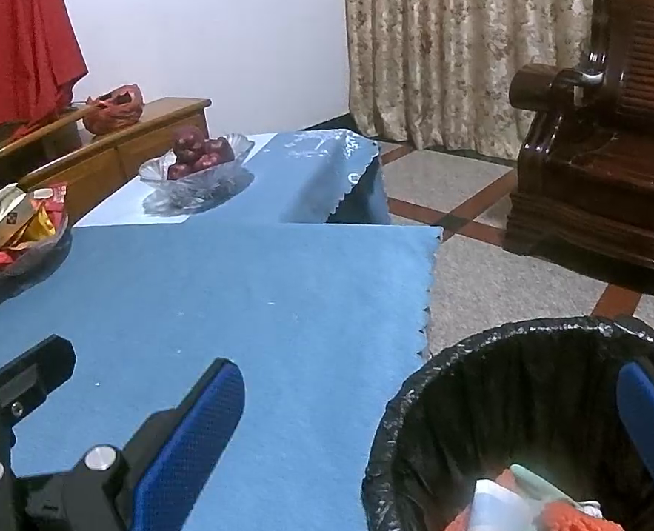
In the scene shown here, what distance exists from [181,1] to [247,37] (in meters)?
0.439

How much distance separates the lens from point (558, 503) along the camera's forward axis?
42.2 centimetres

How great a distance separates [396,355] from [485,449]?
14.8 cm

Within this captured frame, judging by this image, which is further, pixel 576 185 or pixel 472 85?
pixel 472 85

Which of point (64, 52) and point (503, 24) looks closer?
point (64, 52)

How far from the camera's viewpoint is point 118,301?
0.670m

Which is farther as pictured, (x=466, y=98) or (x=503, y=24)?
(x=466, y=98)

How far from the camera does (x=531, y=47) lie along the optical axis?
6.010 feet

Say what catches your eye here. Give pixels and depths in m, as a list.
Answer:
- black liner (567,369): 0.421 m

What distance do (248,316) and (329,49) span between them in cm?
236.9

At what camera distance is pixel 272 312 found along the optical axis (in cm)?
58.5

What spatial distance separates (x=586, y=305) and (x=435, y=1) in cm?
177.1

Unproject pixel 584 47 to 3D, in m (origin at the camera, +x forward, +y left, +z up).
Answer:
(1.596, -1.092, 0.971)

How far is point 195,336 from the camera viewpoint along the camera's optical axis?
56.8cm

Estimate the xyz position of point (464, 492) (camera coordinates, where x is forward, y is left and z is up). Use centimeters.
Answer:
(43.9, -13.8, -25.4)

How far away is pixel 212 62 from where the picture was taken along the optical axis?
206.0cm

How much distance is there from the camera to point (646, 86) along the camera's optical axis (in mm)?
1307

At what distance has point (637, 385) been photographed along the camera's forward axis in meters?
0.092
